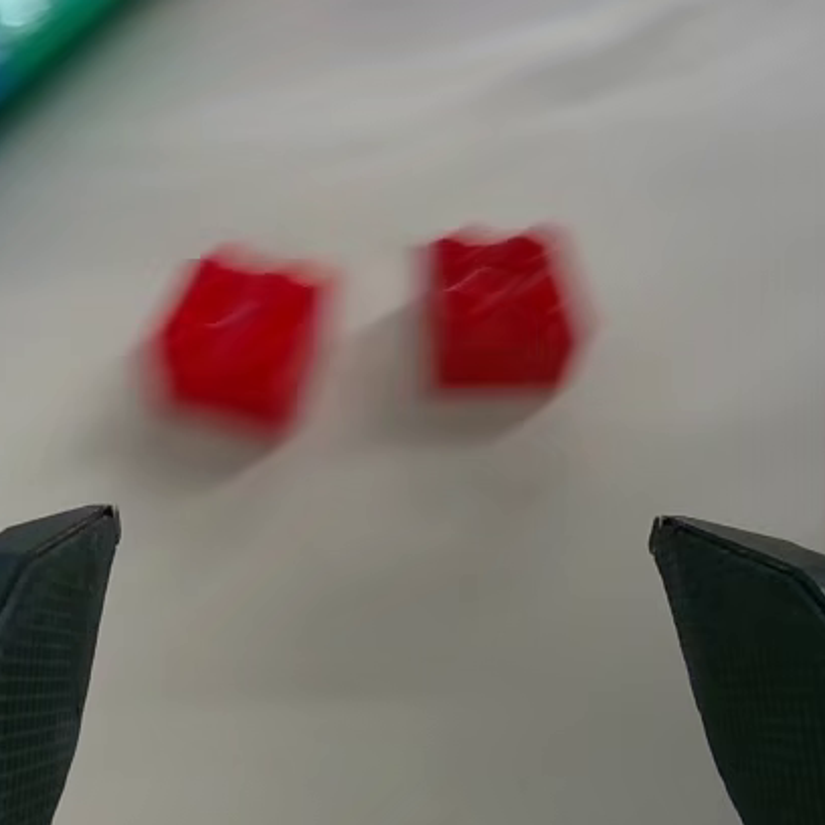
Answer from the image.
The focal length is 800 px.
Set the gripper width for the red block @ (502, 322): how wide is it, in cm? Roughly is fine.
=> 3
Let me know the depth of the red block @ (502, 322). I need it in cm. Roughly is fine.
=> 16
